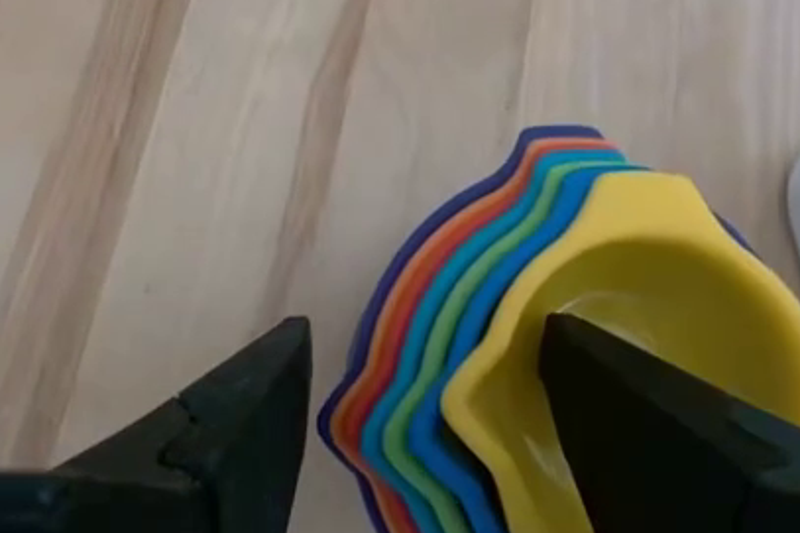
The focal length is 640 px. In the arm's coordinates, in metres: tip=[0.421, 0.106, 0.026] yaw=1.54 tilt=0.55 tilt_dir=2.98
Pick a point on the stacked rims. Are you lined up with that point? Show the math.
Stacked rims: pixel (392, 415)
Going straight down, the gripper lands at: (426, 339)
Error right in the picture ≈ -0.007 m
Error up in the picture ≈ -0.012 m
Picture right, in the arm's axes = (cos(yaw), sin(yaw)) = (cos(1.54), sin(1.54)) = (0.031, 1.000)
Picture up, in the arm's axes = (-sin(yaw), cos(yaw)) = (-1.000, 0.031)
Move = error right × picture right + error up × picture up = -0.007 × (0.031, 1.000) + (-0.012) × (-1.000, 0.031) = (0.012, -0.007) m
Goal = tip + move = (0.421, 0.106) + (0.012, -0.007) = (0.433, 0.099) m
Distance to move = √(0.012² + (-0.007)²) = 0.014 m
Lined up (within 0.02 m)? 0.014 < 0.02, so yes
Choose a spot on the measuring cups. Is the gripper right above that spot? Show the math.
Measuring cups: pixel (681, 303)
Going straight down, the gripper lands at: (426, 339)
Error right in the picture ≈ 0.045 m
Error up in the picture ≈ 0.005 m
Picture right, in the arm's axes = (cos(yaw), sin(yaw)) = (cos(1.54), sin(1.54)) = (0.031, 1.000)
Picture up, in the arm's axes = (-sin(yaw), cos(yaw)) = (-1.000, 0.031)
Move = error right × picture right + error up × picture up = 0.045 × (0.031, 1.000) + 0.005 × (-1.000, 0.031) = (-0.004, 0.045) m
Goal = tip + move = (0.421, 0.106) + (-0.004, 0.045) = (0.417, 0.151) m
Distance to move = √((-0.004)² + 0.045²) = 0.045 m
Lined up (within 0.02 m)? 0.045 ≥ 0.02, so no
